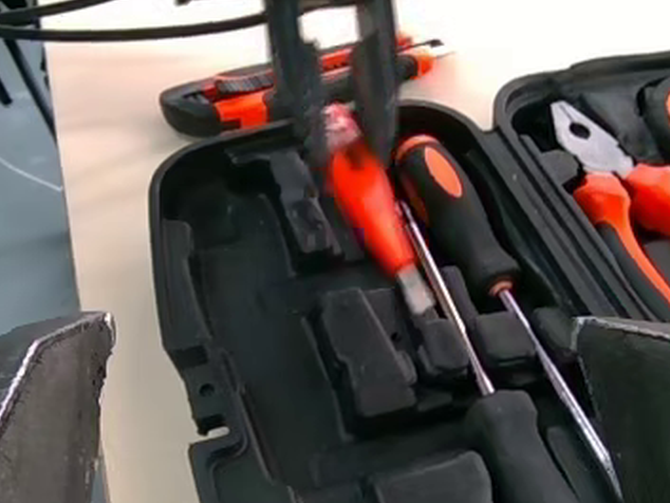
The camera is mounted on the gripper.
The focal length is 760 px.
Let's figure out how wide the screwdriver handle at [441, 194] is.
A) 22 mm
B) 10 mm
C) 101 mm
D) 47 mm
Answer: A)
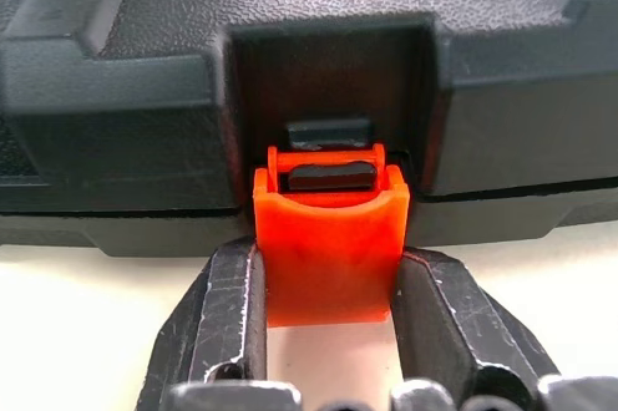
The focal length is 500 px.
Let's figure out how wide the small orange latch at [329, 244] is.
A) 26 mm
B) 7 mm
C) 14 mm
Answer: A)
